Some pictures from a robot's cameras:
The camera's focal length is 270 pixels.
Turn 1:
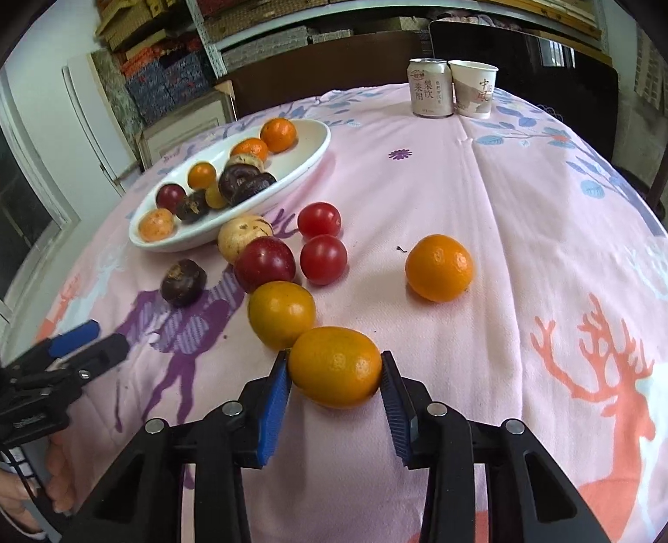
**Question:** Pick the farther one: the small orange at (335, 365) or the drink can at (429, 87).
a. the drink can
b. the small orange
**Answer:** a. the drink can

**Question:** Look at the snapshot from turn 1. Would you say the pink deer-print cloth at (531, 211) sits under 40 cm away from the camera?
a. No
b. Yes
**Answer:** b. Yes

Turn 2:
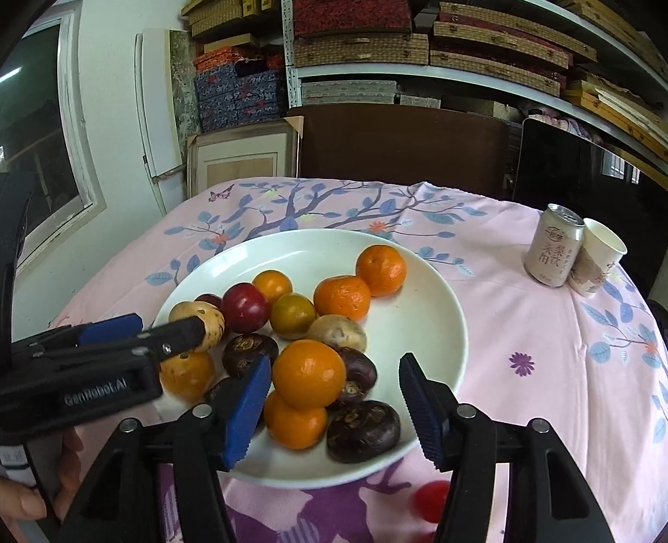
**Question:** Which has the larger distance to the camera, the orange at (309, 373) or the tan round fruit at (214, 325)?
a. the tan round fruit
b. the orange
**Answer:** a. the tan round fruit

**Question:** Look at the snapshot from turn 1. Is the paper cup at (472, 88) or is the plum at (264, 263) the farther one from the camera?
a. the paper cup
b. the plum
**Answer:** a. the paper cup

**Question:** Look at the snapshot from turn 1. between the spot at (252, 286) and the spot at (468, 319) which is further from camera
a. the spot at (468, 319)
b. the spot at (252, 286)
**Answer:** b. the spot at (252, 286)

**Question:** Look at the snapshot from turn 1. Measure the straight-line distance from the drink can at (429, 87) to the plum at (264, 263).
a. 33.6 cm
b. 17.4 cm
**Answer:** a. 33.6 cm

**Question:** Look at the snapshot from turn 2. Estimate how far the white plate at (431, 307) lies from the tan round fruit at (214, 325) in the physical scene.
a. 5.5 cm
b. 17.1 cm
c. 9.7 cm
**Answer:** b. 17.1 cm

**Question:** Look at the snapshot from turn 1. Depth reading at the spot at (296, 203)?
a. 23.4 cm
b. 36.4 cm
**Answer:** a. 23.4 cm

